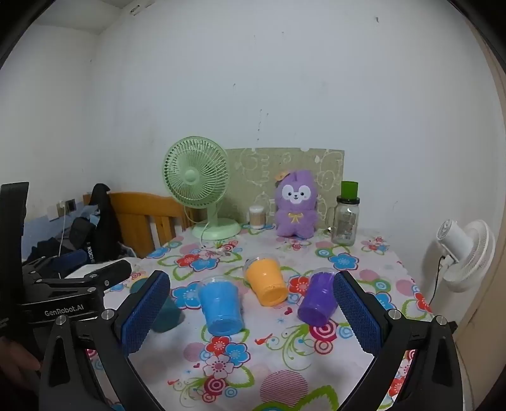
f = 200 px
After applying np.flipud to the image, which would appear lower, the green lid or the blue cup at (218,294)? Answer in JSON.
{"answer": "the green lid"}
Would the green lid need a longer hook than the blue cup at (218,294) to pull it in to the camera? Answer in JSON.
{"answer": "yes"}
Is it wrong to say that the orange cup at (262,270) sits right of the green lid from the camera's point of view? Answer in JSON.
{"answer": "yes"}
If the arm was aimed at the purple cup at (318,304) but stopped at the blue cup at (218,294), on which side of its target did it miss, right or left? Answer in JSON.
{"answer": "left"}
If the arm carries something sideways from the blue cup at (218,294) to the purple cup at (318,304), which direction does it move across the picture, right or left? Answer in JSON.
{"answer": "right"}
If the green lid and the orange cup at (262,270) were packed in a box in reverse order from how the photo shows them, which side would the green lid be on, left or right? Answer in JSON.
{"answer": "left"}
